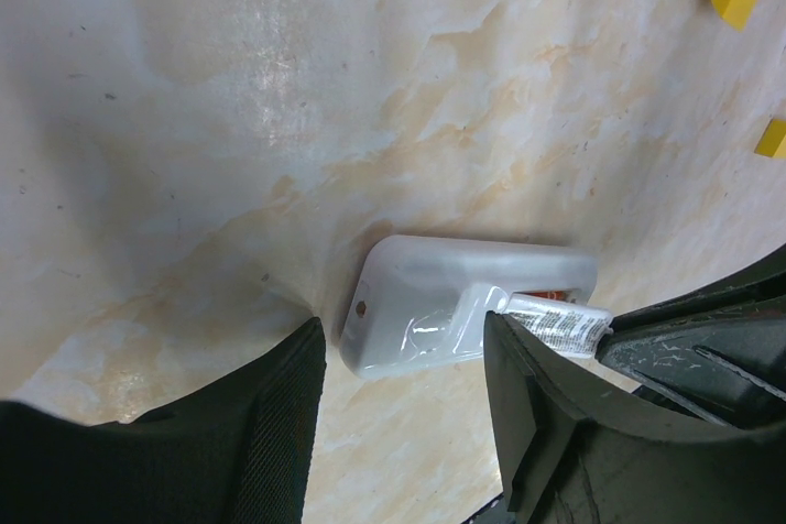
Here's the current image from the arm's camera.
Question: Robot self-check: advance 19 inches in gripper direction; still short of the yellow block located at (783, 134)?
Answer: no

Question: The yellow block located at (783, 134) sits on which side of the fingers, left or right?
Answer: right

